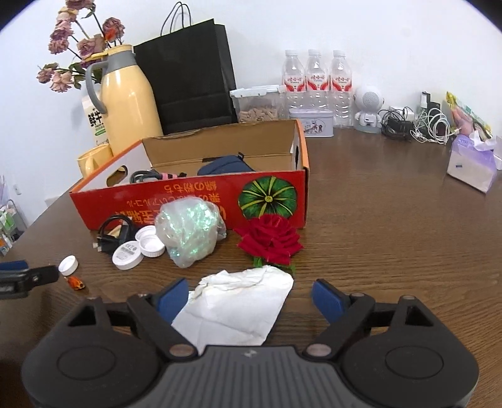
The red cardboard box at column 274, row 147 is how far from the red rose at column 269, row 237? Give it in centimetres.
Approximately 27.5 cm.
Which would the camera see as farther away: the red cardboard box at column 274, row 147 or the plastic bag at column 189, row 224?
The red cardboard box.
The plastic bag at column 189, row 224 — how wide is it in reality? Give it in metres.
Approximately 0.061 m.
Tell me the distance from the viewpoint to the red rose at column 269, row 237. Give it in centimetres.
Approximately 19.9 cm.
